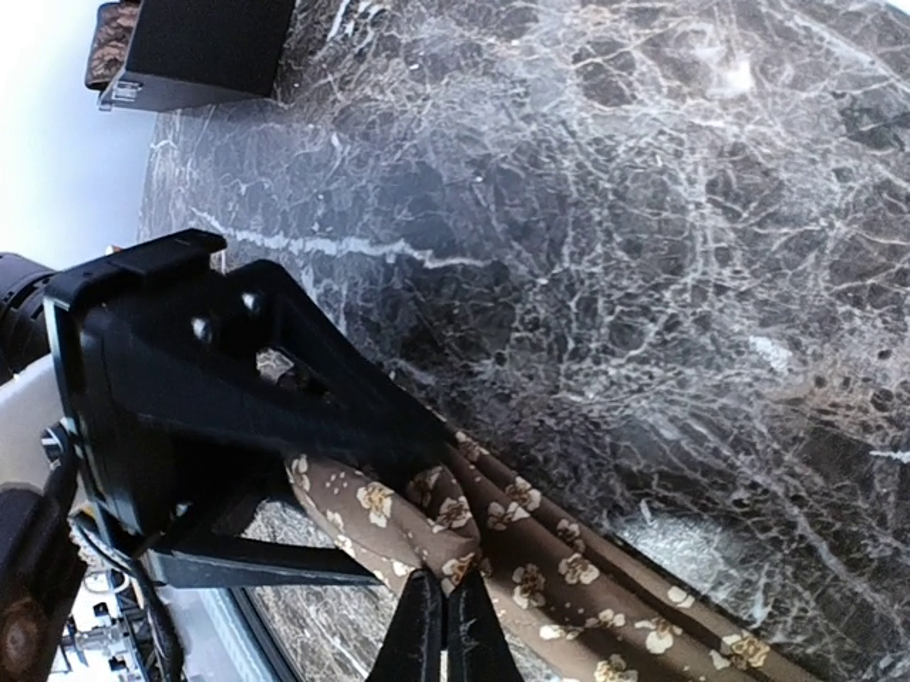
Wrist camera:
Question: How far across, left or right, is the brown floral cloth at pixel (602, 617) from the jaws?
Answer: right by 31 millimeters

